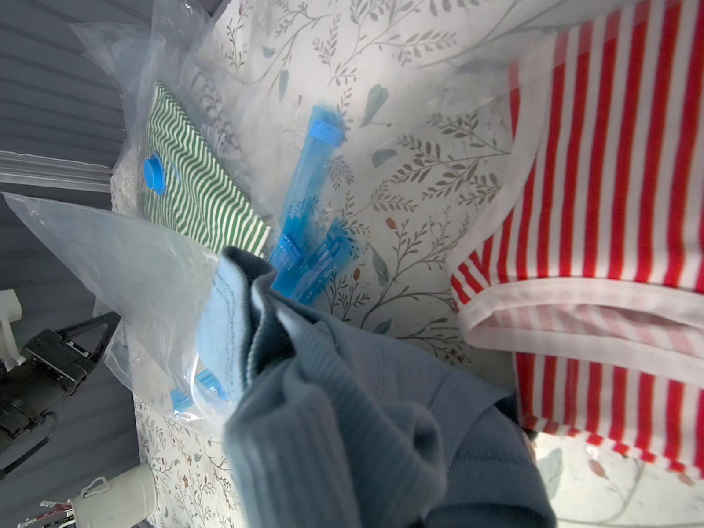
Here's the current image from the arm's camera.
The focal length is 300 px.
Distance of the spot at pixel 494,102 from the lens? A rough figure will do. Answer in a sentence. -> The depth is 172 mm.
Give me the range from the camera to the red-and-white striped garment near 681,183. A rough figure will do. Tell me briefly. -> Estimated at 122 mm.
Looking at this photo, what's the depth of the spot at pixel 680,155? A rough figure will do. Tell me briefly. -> Around 123 mm.
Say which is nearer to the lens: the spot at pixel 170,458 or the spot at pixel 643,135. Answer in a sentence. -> I'd say the spot at pixel 643,135.
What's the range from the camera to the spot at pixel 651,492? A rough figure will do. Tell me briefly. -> 138 mm from the camera.
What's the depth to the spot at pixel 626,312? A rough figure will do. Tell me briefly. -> Roughly 140 mm.
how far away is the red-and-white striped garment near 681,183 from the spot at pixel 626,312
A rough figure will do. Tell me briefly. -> Roughly 57 mm in a straight line.
